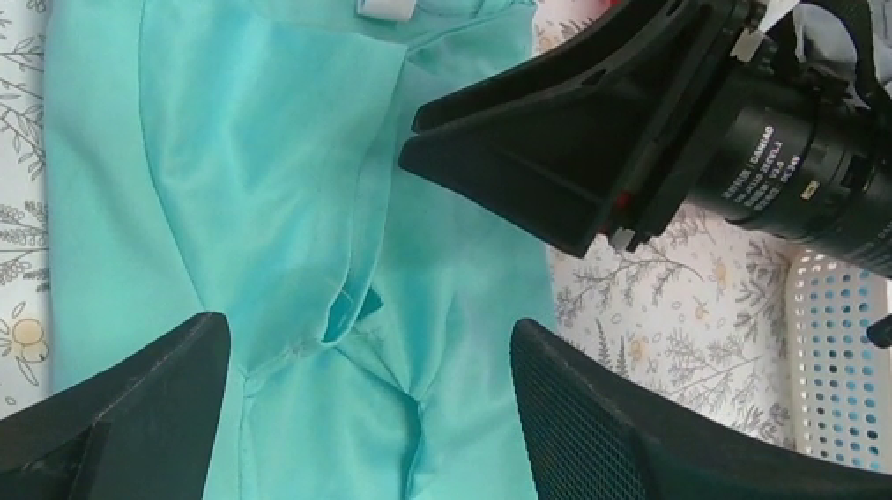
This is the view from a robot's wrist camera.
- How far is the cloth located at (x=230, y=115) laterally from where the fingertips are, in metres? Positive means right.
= -0.063
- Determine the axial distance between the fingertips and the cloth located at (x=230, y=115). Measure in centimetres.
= 16.3
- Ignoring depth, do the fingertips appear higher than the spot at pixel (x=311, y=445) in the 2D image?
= yes
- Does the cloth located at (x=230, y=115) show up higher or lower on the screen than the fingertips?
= higher
